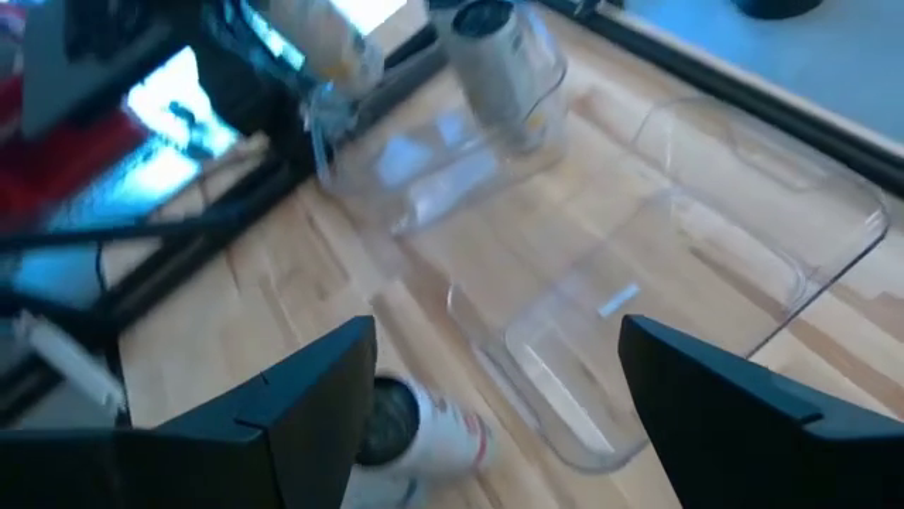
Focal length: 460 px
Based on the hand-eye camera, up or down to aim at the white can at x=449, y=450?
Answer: down
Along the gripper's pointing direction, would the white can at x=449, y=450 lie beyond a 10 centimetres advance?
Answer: yes
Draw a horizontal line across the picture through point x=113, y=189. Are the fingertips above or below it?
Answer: below
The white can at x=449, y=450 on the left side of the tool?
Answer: yes
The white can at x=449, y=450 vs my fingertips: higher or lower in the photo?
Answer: lower
